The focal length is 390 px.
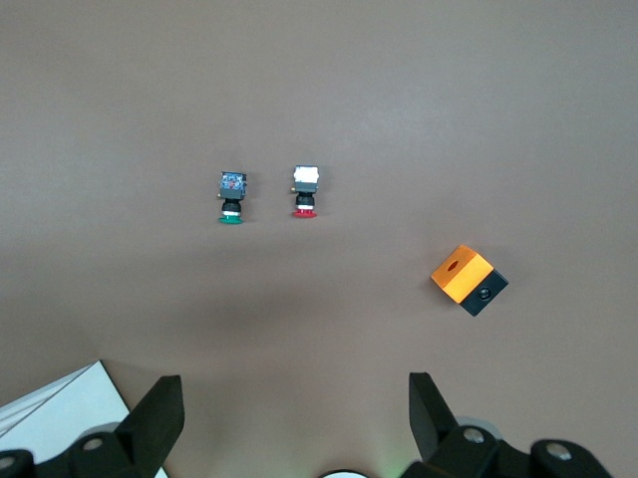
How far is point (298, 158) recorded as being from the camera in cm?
60.1

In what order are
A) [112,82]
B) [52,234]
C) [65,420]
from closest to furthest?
[65,420] < [112,82] < [52,234]

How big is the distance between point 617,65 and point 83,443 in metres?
0.74

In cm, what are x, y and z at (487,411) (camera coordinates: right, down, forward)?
(28.9, 29.8, 66.4)

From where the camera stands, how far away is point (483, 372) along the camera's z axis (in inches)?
25.65

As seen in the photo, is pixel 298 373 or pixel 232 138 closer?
pixel 232 138

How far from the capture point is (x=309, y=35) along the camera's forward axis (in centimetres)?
56.7

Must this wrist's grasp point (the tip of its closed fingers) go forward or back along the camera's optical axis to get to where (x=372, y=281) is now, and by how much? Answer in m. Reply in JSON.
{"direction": "forward", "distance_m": 0.467}

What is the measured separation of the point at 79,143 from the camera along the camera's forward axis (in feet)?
2.00

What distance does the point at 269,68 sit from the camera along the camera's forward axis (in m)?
0.58

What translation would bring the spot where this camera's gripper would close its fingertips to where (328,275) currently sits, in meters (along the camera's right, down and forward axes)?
(0.022, -0.003, 0.468)

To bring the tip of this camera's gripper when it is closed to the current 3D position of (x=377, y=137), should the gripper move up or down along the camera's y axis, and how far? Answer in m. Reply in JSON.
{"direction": "up", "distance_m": 0.217}

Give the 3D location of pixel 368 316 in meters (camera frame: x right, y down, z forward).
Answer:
(0.078, 0.126, 0.641)

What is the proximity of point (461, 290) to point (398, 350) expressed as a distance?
16.7 cm

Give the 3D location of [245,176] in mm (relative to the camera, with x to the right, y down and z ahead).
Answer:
(-116, -98, 591)

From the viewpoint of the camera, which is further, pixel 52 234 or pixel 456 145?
pixel 52 234

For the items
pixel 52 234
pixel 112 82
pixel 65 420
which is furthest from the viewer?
pixel 52 234

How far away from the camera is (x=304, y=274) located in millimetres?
633

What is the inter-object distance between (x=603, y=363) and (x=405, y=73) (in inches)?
22.78

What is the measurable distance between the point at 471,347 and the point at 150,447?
0.61 meters

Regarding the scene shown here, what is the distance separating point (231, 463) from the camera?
27.64 inches

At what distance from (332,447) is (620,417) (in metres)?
0.50

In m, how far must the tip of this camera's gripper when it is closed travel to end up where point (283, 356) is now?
0.52

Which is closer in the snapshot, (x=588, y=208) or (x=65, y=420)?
(x=65, y=420)

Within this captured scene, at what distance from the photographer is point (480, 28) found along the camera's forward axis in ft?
1.82

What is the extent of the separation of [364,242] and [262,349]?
0.826ft

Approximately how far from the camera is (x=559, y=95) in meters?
0.57
